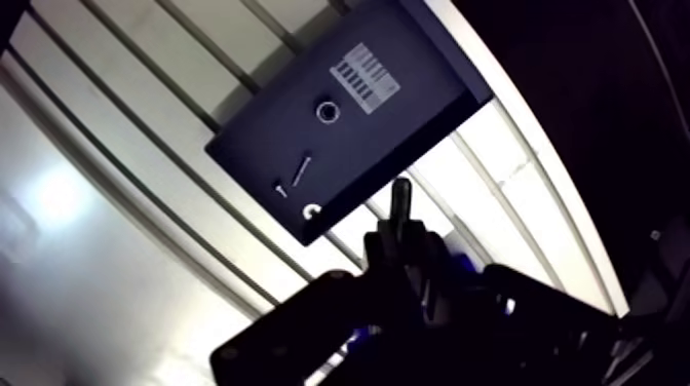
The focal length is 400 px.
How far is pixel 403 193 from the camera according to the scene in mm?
174

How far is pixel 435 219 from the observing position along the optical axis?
371 millimetres

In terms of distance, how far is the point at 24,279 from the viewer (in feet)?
1.29

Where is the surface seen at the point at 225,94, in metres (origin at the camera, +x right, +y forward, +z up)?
(-0.090, 0.322, 0.088)

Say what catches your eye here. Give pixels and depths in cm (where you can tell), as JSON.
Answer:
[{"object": "dark bolt", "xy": [400, 200], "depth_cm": 17.4}, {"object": "white label", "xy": [368, 75], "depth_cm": 30.9}, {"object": "small ring", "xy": [329, 111]}, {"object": "tray", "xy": [411, 97], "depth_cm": 31.7}, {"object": "thin screw", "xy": [299, 171], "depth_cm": 34.0}]

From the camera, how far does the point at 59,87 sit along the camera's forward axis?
0.31 meters

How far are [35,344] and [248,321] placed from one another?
369 millimetres

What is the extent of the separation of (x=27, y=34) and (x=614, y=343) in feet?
1.59

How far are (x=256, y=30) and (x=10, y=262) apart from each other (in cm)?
42.7

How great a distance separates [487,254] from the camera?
0.39 metres

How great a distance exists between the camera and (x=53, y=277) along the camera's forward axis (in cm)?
39.1

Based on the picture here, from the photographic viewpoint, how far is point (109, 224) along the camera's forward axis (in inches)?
14.18

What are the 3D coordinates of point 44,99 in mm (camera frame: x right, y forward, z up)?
(-291, 315, 100)

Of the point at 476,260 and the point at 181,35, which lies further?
the point at 476,260

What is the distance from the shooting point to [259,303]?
0.41 m

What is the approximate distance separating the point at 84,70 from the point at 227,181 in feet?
0.60

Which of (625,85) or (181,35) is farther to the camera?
(625,85)

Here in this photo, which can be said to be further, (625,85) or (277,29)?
(625,85)
